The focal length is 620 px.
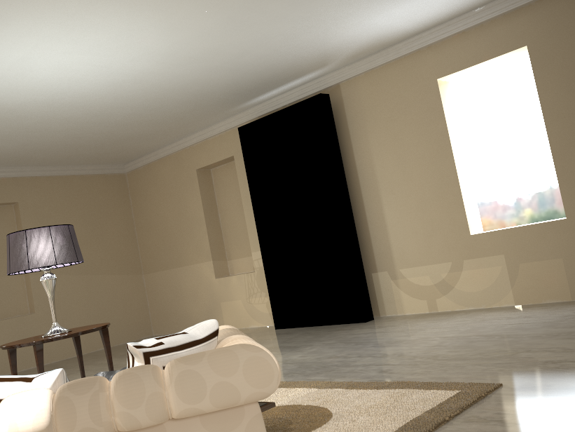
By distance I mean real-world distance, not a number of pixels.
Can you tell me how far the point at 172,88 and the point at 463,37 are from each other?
252cm

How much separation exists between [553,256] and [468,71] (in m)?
1.65

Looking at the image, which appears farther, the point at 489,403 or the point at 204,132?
the point at 204,132

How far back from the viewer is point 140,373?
1337 millimetres

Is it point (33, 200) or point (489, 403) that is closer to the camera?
point (489, 403)

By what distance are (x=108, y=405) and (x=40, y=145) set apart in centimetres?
588

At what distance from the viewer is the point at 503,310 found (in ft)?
15.8

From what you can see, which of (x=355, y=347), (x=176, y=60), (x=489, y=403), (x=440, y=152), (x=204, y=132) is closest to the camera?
(x=489, y=403)

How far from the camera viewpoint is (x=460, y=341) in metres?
3.88

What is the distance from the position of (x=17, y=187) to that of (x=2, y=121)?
6.79 ft

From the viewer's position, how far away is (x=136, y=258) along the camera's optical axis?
8409mm

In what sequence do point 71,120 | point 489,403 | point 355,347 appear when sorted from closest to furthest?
point 489,403, point 355,347, point 71,120

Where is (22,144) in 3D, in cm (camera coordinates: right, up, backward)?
(-276, 75, -640)

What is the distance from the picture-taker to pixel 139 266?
27.6 feet

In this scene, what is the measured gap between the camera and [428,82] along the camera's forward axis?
5281mm

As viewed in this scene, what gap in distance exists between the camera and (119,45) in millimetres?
4275

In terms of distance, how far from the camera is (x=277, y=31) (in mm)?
4569

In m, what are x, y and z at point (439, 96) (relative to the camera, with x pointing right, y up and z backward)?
(1.28, 1.01, -5.22)

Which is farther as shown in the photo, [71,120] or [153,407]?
[71,120]

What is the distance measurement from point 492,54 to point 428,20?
0.57 meters

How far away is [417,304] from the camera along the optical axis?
5.55 m

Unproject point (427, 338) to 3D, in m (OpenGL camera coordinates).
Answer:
(0.95, -0.83, -4.23)

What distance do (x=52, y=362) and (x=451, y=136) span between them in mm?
5244
